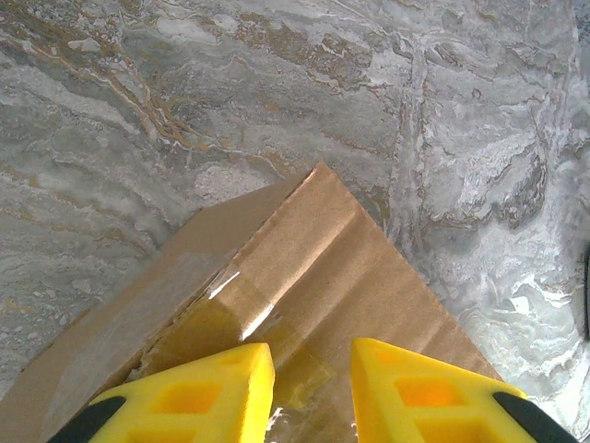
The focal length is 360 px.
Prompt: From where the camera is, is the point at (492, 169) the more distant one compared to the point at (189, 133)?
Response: yep

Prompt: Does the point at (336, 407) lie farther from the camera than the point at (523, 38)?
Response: nope

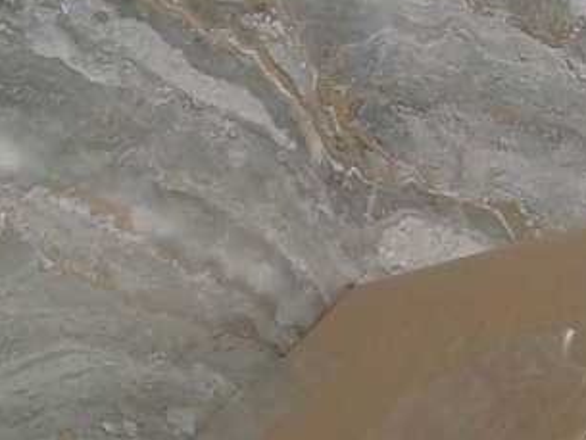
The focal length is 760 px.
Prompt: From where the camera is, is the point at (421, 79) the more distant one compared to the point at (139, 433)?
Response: yep

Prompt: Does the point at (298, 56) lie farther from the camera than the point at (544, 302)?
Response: yep

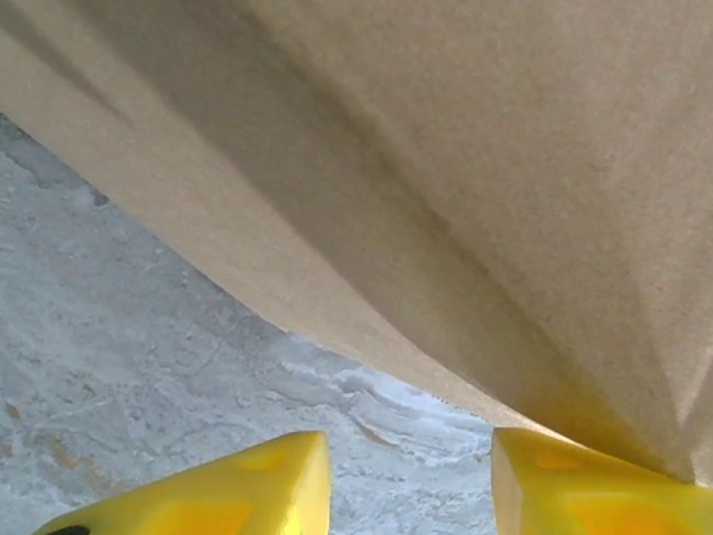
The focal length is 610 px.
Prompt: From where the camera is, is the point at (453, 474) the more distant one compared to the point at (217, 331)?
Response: yep

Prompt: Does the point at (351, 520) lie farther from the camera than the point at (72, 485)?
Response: yep

